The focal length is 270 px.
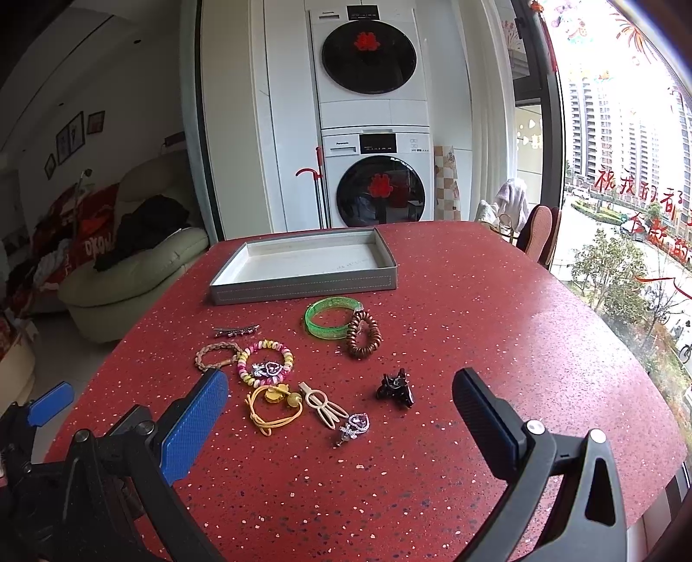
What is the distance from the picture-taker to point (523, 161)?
102.6 centimetres

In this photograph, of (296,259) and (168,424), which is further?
(296,259)

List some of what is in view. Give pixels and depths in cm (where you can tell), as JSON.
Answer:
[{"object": "red speckled bench", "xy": [476, 303], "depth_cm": 33.9}, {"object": "brown coil tie", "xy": [363, 335]}]

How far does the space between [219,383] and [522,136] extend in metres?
1.634

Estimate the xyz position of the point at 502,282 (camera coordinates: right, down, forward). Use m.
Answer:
(0.270, -0.021, 0.380)

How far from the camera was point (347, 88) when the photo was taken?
108.0 centimetres

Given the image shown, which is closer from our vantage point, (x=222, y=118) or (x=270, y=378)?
(x=270, y=378)

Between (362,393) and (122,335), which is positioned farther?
(122,335)

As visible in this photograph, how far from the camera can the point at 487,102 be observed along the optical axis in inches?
34.79

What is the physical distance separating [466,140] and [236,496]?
185.6 cm

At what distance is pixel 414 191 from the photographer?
1367mm

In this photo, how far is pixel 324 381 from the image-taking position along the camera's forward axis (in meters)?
0.253

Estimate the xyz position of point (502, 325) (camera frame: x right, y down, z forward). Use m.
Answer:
(0.208, 0.038, 0.291)

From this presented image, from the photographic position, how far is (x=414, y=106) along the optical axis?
1111 millimetres

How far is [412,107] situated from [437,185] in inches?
19.03

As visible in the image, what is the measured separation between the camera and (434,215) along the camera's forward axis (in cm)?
147.2

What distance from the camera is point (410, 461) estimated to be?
0.553 feet

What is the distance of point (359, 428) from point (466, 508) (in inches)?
4.29
